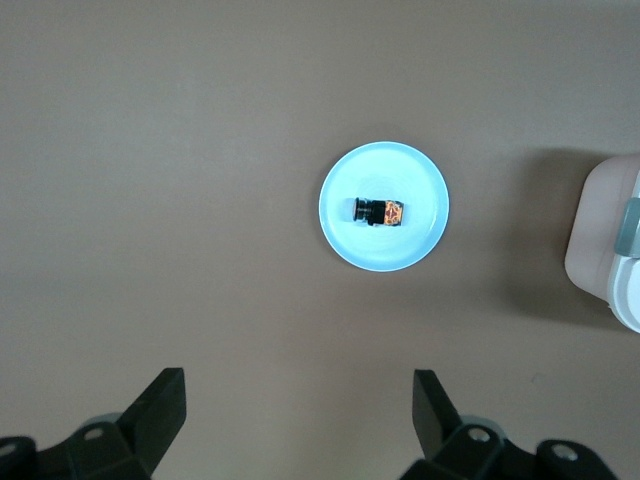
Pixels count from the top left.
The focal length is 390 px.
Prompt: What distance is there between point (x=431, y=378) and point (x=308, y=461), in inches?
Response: 23.3

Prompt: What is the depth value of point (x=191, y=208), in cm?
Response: 57.8

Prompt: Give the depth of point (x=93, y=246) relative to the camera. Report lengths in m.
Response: 0.589

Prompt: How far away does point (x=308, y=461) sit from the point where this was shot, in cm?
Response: 63.9

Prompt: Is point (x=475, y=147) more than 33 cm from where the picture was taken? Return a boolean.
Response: True

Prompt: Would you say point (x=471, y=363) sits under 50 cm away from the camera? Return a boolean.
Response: False

